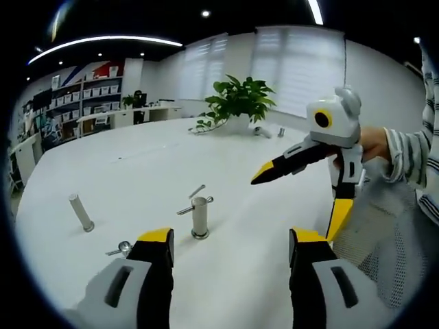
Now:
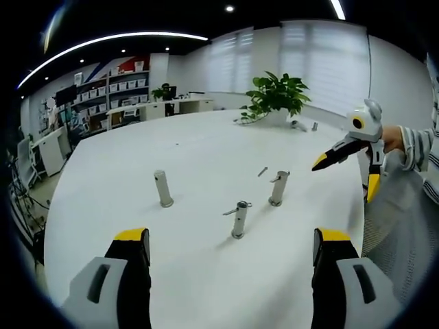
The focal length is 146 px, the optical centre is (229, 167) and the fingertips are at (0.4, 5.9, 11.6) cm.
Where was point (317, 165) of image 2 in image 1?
[258, 177]
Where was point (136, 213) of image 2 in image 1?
[61, 238]
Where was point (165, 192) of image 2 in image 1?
[84, 215]
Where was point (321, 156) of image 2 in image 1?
[265, 165]
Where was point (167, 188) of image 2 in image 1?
[85, 212]
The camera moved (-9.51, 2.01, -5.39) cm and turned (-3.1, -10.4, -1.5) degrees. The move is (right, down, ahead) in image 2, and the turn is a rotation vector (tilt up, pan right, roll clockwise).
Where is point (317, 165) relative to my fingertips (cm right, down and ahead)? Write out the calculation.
Match in image 1: (258, 177)
Lens distortion: too large to triangulate
Depth ≈ 27.6 cm
Right of the camera ≈ 19.0 cm
Down from the camera ≈ -0.5 cm
Offset = (right, down, depth) - fingertips = (19.0, -0.5, 27.6) - (0.4, 5.9, 11.6) = (18.6, -6.4, 16.0) cm
Would closing now pinch that exact spot? no
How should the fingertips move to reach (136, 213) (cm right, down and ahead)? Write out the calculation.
Match in image 1: (61, 238)
Lens distortion: too large to triangulate
Depth ≈ 20.7 cm
Right of the camera ≈ -16.2 cm
Down from the camera ≈ 8.0 cm
Offset = (right, down, depth) - fingertips = (-16.2, 8.0, 20.7) - (0.4, 5.9, 11.6) = (-16.6, 2.1, 9.1) cm
Would closing now pinch that exact spot? no
